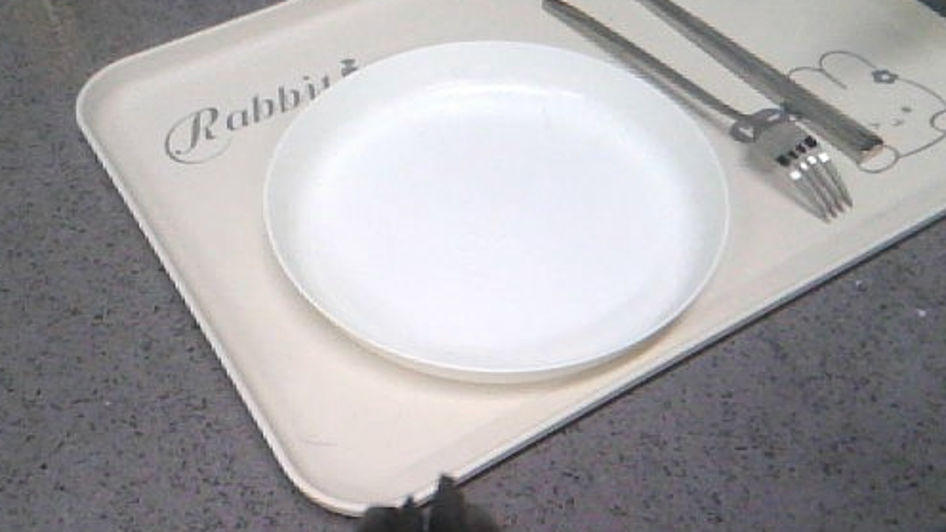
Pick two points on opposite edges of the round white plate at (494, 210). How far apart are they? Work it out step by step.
Actual size ≈ 18.1 cm
Edges: (266, 211), (727, 211)
Apparent size = 727 - 266 = 461 px
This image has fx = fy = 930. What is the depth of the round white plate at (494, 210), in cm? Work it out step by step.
Distance = focal length × actual size / apparent size = 930 × 18.1 / 461 = 36.5 cm
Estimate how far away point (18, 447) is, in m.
0.330
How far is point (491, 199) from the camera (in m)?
0.391
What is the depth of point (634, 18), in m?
0.467
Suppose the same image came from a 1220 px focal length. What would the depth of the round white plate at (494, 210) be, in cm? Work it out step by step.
Distance = focal length × actual size / apparent size = 1220 × 18.1 / 461 = 47.9 cm
